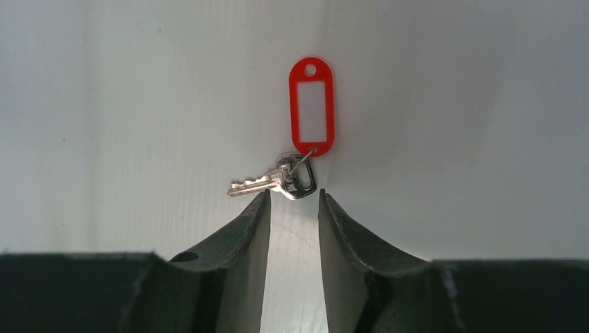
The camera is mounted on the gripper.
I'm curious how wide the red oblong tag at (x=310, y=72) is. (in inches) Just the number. 0.9
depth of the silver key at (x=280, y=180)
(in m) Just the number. 0.165
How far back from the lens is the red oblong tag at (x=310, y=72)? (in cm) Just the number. 15.1
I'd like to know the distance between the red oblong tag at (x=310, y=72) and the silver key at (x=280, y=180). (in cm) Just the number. 5.9
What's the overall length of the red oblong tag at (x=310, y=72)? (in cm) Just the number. 5.0
